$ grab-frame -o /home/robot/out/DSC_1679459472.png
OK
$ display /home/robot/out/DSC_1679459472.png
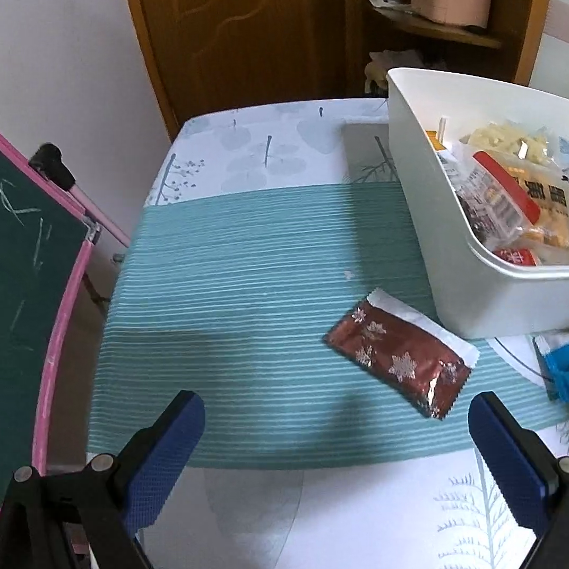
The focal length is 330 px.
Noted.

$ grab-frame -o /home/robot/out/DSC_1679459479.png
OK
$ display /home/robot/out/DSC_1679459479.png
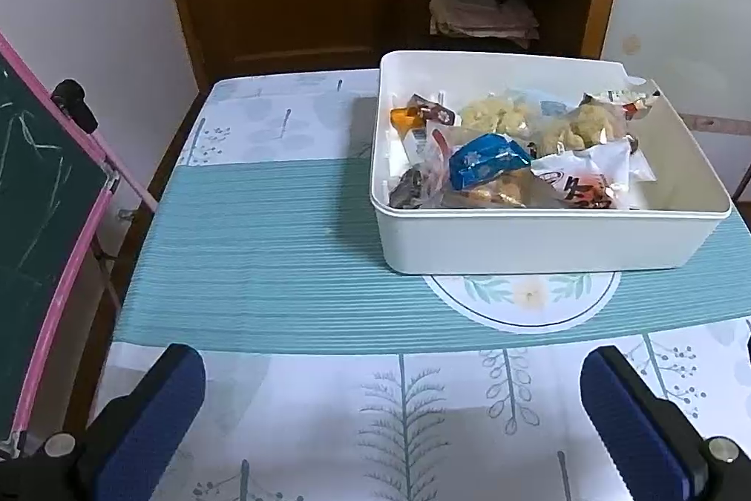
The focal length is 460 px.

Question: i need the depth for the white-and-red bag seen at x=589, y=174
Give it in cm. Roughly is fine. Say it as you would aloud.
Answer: Thirty-six centimetres

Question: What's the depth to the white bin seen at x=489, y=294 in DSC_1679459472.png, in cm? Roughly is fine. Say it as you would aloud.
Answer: Fourteen centimetres

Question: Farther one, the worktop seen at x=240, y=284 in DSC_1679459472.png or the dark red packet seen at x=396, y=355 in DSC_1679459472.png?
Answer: The worktop

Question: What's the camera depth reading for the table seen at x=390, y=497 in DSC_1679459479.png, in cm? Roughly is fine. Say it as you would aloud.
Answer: Twenty-six centimetres

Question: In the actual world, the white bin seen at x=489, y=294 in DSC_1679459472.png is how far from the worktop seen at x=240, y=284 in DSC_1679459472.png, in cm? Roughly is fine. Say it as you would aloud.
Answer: Sixteen centimetres

